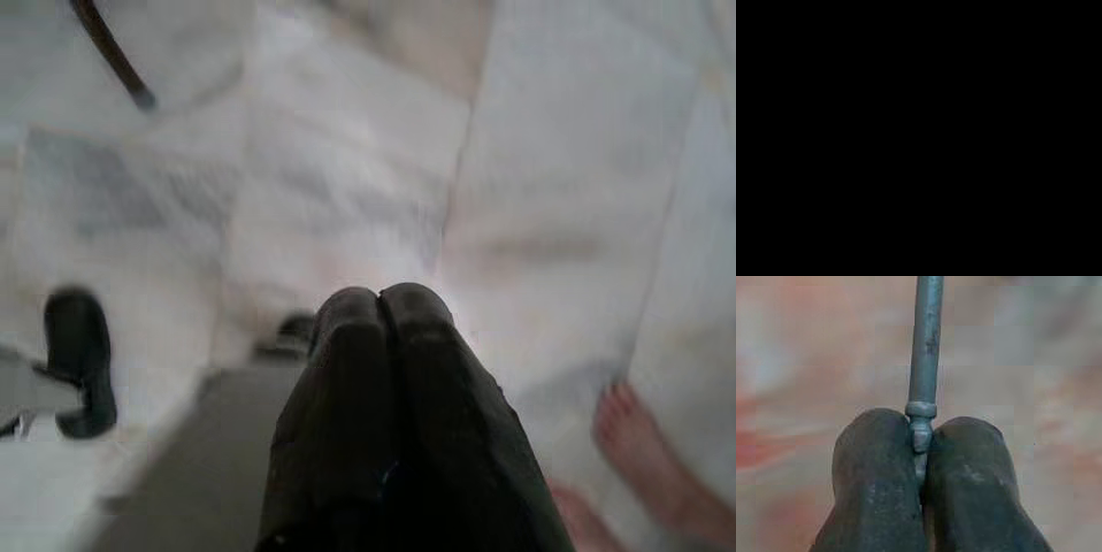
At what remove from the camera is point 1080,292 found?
238 mm

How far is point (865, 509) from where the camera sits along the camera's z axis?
0.07 meters

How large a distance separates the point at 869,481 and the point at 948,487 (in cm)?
1.2

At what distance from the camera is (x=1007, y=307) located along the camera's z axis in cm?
19.7

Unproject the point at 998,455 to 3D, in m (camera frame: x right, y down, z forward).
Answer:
(0.013, 0.007, 0.087)

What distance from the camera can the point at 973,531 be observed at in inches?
2.53

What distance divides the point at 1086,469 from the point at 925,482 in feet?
0.78

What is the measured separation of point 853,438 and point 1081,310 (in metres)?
0.19

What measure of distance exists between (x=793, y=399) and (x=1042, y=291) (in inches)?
4.71

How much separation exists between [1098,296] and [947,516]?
213 mm

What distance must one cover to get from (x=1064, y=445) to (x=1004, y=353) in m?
0.09

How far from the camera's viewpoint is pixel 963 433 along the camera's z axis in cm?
9.1

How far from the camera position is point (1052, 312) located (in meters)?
0.23

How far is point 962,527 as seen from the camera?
0.07 meters

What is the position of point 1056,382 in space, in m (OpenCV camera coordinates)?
(0.065, -0.015, 0.247)

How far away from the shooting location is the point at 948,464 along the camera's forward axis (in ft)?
0.27

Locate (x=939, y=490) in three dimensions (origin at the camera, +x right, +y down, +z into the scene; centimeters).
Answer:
(0.3, 1.2, 7.6)

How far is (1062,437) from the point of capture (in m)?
0.27
